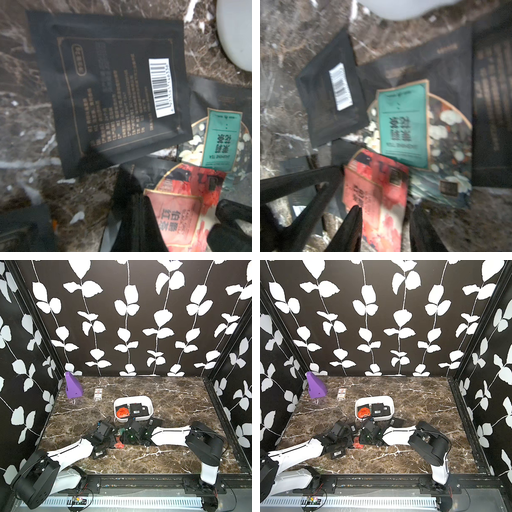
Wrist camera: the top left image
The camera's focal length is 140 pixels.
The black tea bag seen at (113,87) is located 2.9 in from the end effector's fingertips.
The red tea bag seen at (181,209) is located 1.2 in from the end effector's fingertips.
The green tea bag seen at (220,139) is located 3.0 in from the end effector's fingertips.
